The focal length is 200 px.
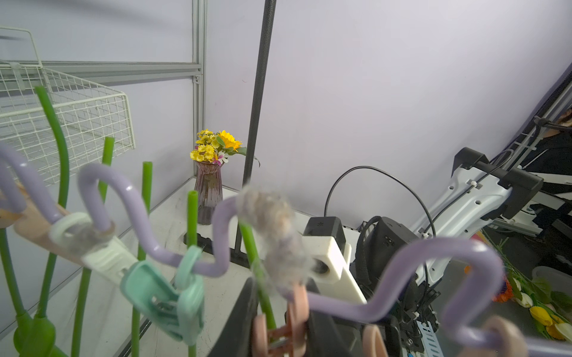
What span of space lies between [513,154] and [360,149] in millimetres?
421

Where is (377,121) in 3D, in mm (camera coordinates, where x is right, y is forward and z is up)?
(311, 646, 165)

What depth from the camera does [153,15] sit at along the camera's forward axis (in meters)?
0.486

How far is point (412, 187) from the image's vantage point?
712 mm

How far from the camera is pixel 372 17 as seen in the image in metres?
0.541

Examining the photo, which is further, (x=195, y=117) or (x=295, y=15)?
(x=195, y=117)

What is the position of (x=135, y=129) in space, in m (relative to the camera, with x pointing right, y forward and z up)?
(-0.382, 0.528, 0.115)

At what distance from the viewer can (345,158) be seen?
72.0 cm

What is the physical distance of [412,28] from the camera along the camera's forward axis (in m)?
0.533

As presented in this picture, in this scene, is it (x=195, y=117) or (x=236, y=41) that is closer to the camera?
(x=236, y=41)

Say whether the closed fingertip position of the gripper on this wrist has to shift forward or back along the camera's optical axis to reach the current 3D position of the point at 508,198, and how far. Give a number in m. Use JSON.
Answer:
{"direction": "forward", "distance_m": 0.217}

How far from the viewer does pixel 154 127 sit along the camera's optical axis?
590 mm

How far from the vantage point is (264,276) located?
0.290 feet

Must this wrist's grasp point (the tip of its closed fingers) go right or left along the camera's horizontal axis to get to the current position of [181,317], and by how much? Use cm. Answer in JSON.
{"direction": "left", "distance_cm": 4.6}

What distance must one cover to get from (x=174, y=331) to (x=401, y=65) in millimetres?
719

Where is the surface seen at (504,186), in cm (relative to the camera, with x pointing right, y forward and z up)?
(34.8, 31.2, -1.6)

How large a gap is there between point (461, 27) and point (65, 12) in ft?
2.769

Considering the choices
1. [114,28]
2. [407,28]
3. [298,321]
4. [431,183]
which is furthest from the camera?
[431,183]

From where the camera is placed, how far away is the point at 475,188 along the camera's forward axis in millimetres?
330

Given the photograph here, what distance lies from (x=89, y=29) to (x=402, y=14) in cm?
70.4

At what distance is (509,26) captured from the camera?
1.622 ft

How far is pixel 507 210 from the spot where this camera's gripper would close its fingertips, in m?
0.423

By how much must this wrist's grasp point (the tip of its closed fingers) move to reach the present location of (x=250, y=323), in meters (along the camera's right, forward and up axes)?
(-0.010, -0.029, 0.004)

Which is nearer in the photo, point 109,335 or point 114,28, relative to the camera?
point 109,335

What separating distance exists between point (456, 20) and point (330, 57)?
316 mm

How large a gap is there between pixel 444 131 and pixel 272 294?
75.9 cm

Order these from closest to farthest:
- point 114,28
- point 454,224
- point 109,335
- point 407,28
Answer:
point 454,224 < point 109,335 < point 114,28 < point 407,28
